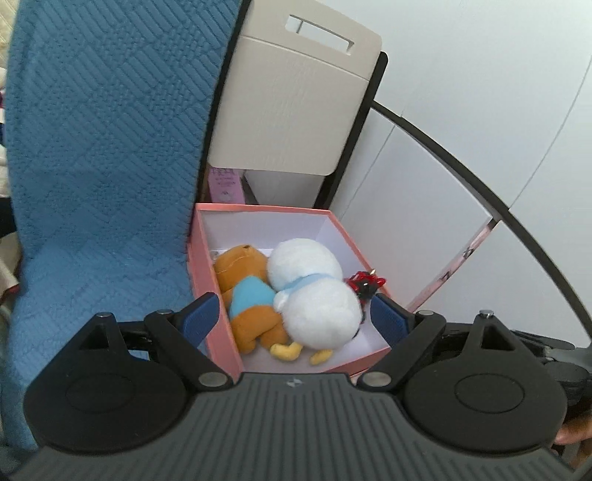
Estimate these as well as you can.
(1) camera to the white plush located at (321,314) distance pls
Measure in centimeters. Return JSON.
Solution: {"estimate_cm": 34.0}
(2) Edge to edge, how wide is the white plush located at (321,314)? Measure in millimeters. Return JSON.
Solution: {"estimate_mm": 106}
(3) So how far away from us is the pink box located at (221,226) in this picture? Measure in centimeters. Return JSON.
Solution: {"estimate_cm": 52.2}
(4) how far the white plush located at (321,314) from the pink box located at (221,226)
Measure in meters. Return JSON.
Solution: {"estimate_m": 0.282}
